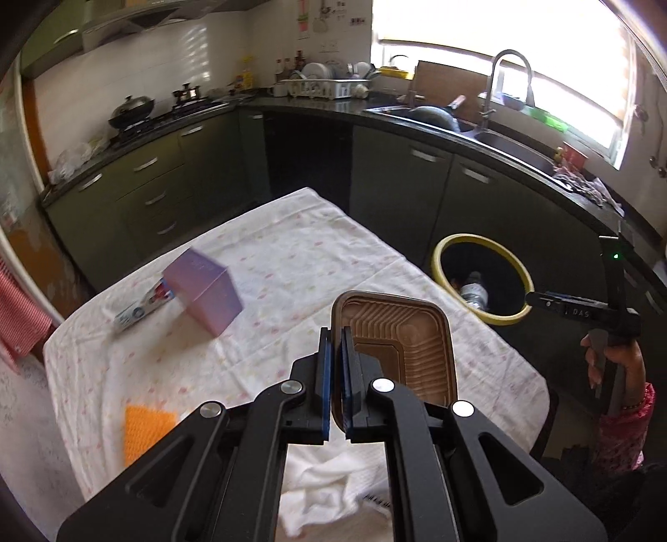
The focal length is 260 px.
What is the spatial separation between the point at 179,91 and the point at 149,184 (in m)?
0.629

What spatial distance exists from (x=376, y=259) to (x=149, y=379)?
364 mm

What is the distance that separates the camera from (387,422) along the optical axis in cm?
6.5

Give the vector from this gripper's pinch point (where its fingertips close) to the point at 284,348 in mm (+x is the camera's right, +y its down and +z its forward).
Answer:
(-54, 50, 156)

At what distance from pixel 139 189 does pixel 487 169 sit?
5.215 ft

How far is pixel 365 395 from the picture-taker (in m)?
0.075

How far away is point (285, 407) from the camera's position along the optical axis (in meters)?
0.068

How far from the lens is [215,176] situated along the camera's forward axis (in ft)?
4.592

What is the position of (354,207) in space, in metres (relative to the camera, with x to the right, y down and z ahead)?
(0.105, -0.302, 1.106)

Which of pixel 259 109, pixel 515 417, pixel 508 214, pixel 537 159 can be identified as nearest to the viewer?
pixel 515 417

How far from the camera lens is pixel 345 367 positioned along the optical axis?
0.294 feet

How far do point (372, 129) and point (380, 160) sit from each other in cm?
12.4

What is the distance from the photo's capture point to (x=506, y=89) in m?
0.751

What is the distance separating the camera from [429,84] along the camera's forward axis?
936 millimetres

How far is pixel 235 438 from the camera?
0.059m

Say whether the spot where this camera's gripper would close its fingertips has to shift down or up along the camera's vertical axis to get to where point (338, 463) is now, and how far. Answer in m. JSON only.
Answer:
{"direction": "down", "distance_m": 0.131}

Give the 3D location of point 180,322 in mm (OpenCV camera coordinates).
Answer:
(-206, 65, 303)

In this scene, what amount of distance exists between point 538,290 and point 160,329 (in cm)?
102.3

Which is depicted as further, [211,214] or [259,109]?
[211,214]

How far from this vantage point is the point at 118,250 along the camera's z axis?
1.109 m

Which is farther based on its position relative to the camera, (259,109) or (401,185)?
(259,109)

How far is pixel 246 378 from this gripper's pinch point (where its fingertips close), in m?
0.177

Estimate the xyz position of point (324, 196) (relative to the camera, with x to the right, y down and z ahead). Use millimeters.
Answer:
(-30, -380, 1207)

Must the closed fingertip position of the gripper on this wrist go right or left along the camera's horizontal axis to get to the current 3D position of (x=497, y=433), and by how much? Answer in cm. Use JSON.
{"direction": "right", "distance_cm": 4.5}

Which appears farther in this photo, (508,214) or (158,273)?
(508,214)

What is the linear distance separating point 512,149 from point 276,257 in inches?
41.30

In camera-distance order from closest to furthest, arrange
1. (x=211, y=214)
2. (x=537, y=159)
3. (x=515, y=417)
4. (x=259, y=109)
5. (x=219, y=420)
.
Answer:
(x=219, y=420) → (x=515, y=417) → (x=537, y=159) → (x=259, y=109) → (x=211, y=214)
